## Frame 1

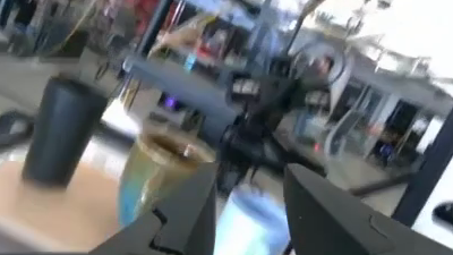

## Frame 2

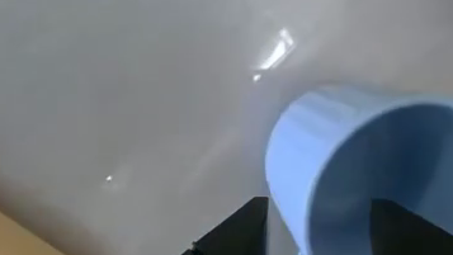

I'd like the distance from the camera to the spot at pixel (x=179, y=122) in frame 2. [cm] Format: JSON {"estimate_cm": 24.0}
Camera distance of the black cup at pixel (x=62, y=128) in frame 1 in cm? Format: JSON {"estimate_cm": 45.6}
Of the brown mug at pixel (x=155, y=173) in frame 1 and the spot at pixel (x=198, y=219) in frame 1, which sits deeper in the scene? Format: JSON {"estimate": "brown mug at pixel (x=155, y=173) in frame 1"}
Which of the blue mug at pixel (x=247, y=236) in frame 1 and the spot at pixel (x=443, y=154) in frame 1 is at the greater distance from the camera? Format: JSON {"estimate": "spot at pixel (x=443, y=154) in frame 1"}
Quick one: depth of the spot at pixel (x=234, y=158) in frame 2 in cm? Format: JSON {"estimate_cm": 24.8}
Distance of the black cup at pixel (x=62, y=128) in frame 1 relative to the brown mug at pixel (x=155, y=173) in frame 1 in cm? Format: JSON {"estimate_cm": 14.6}
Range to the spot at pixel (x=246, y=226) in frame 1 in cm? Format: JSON {"estimate_cm": 40.3}
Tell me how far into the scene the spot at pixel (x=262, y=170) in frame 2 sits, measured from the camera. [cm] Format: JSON {"estimate_cm": 25.1}
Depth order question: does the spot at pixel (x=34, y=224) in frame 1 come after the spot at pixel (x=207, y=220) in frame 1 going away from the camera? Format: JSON {"estimate": true}
